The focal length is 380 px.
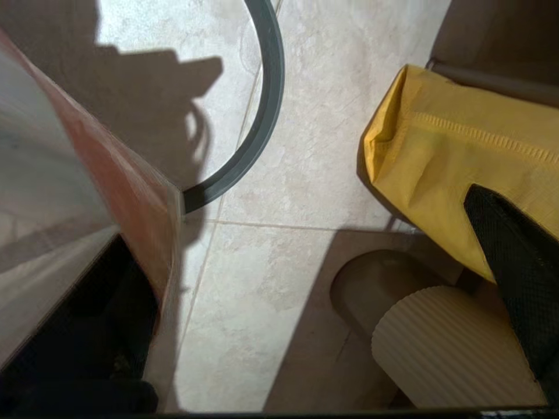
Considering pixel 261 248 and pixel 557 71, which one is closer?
pixel 261 248

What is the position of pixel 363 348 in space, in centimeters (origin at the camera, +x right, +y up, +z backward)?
(15.8, -26.4, -70.3)

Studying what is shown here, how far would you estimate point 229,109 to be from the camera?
36.8cm

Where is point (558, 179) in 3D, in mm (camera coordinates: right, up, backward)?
(232, 25, -300)

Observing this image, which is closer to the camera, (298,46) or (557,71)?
(298,46)

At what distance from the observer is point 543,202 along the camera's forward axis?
0.31 m

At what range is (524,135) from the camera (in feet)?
1.06

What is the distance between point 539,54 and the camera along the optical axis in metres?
0.56

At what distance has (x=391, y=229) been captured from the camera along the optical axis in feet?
1.89

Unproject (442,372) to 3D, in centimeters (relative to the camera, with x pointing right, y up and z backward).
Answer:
(18.6, -18.6, -41.8)

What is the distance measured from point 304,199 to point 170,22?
0.24 m

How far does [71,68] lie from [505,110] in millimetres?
375

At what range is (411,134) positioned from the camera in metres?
0.42

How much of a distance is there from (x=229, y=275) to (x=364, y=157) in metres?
0.23

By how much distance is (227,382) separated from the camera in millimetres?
552

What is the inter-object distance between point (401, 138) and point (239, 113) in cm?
19.0

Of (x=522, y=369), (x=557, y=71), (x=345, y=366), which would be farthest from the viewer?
(x=345, y=366)

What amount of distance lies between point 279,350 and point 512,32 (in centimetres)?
57.2

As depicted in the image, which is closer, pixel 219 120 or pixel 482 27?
pixel 219 120

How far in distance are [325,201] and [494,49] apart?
0.32 meters

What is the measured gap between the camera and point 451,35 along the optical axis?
0.46m

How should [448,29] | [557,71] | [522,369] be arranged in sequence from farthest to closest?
[557,71] → [448,29] → [522,369]

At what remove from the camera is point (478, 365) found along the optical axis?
40.0cm
